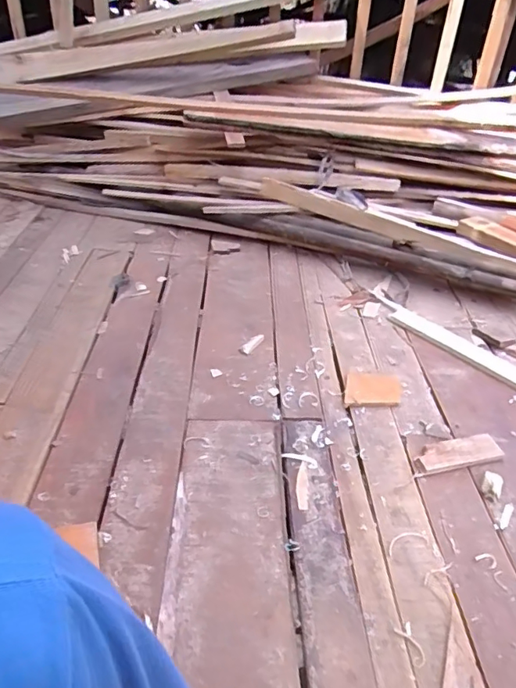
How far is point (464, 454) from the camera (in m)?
0.998
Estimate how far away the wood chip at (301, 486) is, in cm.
93.5
